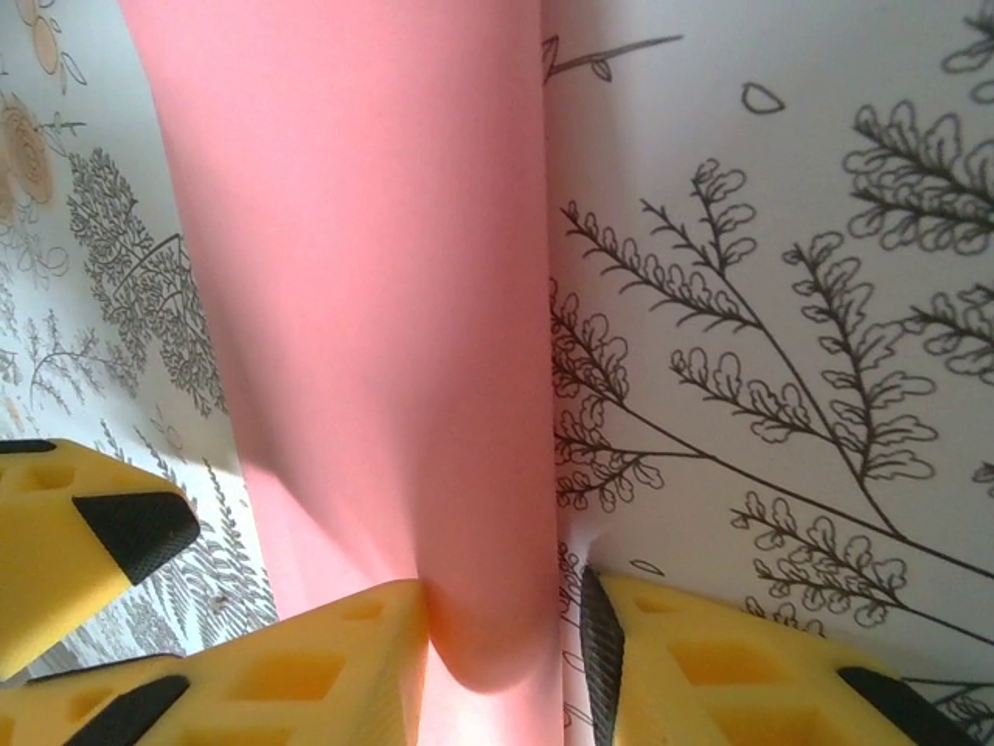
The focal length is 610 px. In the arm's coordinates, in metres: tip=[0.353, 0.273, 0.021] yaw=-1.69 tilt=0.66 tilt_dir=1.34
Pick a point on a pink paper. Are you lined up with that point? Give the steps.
Pink paper: pixel (353, 143)
Spot straight below the gripper: (509, 603)
Offset right in the image ≈ -0.018 m
Offset up in the image ≈ 0.066 m
Image right, in the arm's axes = (cos(yaw), sin(yaw)) = (cos(-1.69), sin(-1.69)) = (-0.119, -0.993)
Image up, in the arm's axes = (-sin(yaw), cos(yaw)) = (0.993, -0.119)
Move = offset right × image right + offset up × image up = -0.018 × (-0.119, -0.993) + 0.066 × (0.993, -0.119) = (0.068, 0.010) m
New position = tip + move = (0.353, 0.273) + (0.068, 0.010) = (0.421, 0.283) m
Distance to move = √(0.068² + 0.010²) = 0.069 m
Lined up (within 0.02 m)? 0.069 ≥ 0.02, so no
